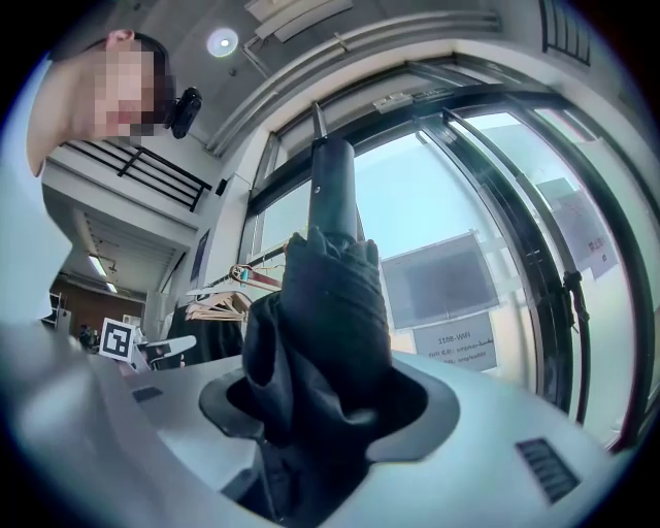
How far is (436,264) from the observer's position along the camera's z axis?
1.783 ft

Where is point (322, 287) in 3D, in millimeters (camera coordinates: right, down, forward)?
(-3, 8, 62)

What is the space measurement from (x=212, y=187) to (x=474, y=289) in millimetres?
3201

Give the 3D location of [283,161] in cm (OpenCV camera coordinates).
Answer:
(-76.0, -168.5, 215.3)

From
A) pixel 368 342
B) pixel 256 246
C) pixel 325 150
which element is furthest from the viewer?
pixel 256 246

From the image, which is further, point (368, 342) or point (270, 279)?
point (270, 279)

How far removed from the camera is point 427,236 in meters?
0.590

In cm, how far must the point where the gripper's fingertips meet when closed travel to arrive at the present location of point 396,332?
55.9

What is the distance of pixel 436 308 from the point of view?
0.503m

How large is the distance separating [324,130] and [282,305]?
1.847m

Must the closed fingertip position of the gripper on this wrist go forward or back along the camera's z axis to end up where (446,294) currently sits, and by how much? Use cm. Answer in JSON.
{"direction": "forward", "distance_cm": 39.2}

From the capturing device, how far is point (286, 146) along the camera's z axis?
7.406 feet

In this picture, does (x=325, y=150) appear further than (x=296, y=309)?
Yes

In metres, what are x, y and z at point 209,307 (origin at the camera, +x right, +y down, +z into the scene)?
(-0.423, 0.144, 0.456)

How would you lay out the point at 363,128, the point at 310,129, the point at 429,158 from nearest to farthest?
the point at 429,158
the point at 363,128
the point at 310,129

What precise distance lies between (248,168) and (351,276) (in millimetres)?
2112

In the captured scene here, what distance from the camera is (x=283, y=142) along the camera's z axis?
7.320ft

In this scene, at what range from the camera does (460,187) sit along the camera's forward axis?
55.0cm

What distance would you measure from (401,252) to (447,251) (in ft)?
0.611

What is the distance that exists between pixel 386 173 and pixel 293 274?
957 mm

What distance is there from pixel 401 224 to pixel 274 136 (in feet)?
9.252

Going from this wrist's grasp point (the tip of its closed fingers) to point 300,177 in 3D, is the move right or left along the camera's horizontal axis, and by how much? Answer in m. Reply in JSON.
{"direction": "left", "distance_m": 0.252}

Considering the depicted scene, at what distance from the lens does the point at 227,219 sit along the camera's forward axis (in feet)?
3.949

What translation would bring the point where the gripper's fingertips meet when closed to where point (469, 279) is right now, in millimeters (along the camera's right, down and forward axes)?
(522, -4, 356)

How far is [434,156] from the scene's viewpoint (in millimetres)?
650

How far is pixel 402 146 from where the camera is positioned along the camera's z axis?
0.775 m

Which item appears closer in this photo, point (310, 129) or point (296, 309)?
point (296, 309)
